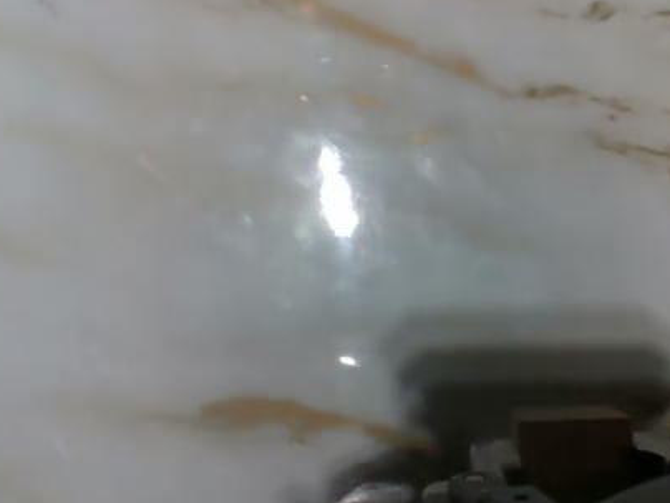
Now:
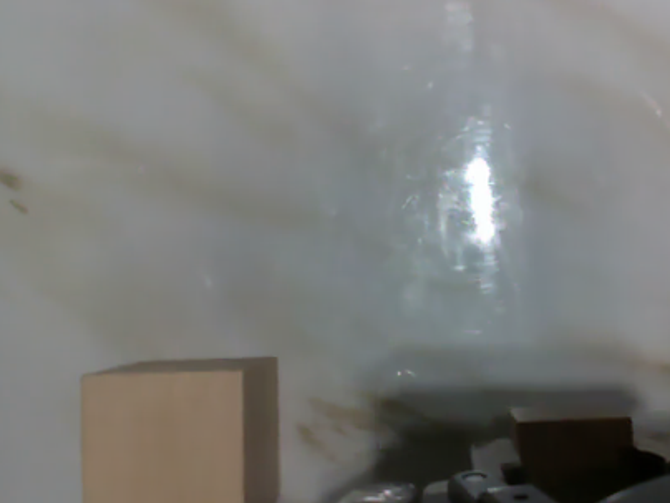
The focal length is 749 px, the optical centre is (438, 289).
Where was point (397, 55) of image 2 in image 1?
out of view
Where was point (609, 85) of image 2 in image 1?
[66, 122]
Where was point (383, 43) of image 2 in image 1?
out of view
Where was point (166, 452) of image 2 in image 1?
out of view
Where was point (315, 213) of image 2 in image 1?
out of view
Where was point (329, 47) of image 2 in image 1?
out of view
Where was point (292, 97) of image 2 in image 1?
out of view
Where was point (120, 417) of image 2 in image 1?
out of view
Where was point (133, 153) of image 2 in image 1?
out of view
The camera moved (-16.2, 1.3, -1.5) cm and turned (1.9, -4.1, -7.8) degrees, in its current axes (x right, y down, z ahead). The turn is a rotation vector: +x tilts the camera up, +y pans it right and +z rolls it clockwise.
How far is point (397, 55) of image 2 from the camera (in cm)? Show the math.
Match in image 1: out of view, so can't triangulate
Depth by eye ~ 27.8 cm
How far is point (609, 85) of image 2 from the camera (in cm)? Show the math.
Match in image 1: (66, 122)
Lens distortion: small
Corrected for the turn = (66, 122) rotated by (-1.9, 4.1, 7.8) degrees = (156, 109)
Disparity in x = 156 - 609 = -453 px
Pixels from centre = 156 - 438 = -282 px
Depth = (focal length * move right - pixels from centre * move ahead) / disparity = (749 * (-16.2) - (-282) * (-1.5)) / (-453) = (-12133.8 - 423) / (-453) = -12556.8 / (-453) = 27.7 cm
